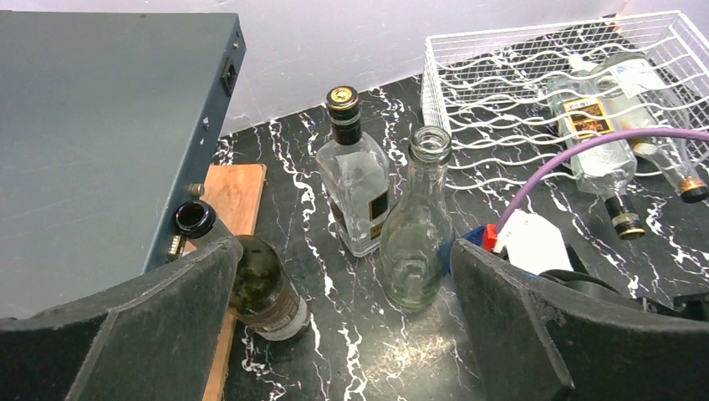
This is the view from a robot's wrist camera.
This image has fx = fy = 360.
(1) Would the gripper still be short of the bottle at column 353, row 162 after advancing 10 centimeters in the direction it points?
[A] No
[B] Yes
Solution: B
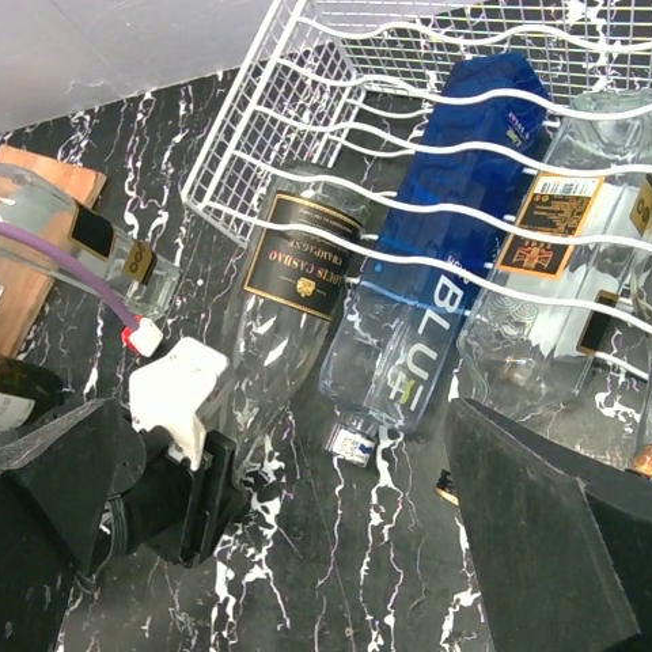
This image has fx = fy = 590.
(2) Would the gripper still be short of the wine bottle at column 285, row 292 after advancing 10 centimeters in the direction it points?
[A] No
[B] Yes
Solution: B
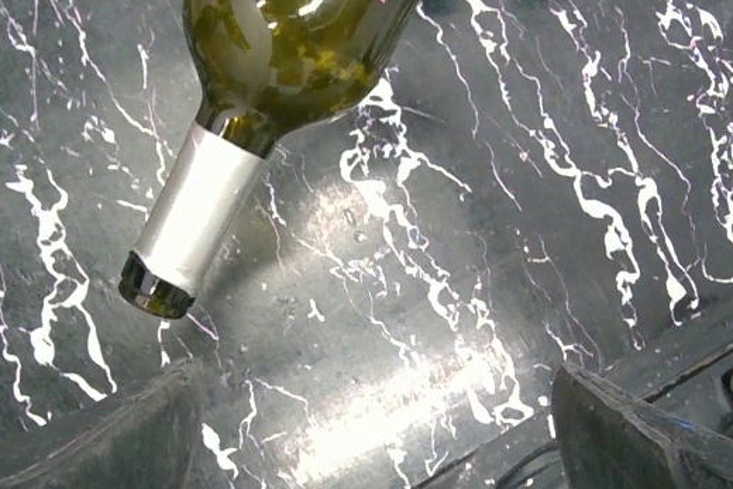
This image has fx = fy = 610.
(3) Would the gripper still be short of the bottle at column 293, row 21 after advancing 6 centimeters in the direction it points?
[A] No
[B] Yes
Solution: B
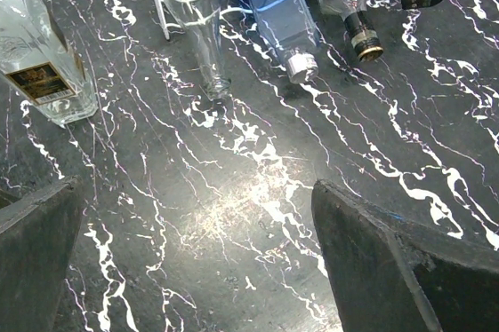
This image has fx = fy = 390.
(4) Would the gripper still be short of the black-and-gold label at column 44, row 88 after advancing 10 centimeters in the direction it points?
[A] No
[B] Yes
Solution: B
